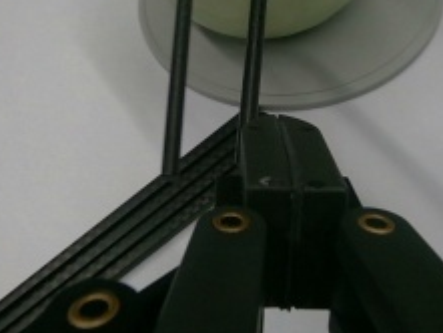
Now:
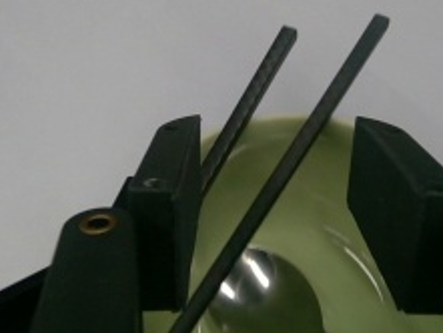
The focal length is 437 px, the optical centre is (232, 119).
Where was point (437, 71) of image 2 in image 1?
out of view
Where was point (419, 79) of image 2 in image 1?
out of view
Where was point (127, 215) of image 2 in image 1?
on the gripper
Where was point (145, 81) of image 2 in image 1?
out of view
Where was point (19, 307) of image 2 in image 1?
on the gripper
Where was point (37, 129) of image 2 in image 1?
out of view
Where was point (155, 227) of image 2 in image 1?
on the gripper
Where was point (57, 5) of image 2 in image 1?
out of view
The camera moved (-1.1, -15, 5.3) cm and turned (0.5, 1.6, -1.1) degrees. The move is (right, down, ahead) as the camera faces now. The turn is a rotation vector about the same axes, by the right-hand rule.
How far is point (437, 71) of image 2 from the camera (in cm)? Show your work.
In image 1: out of view, so can't triangulate
Depth by eye ≈ 24.2 cm
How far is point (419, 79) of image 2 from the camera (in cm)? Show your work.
In image 1: out of view, so can't triangulate
Depth by eye ≈ 24.1 cm
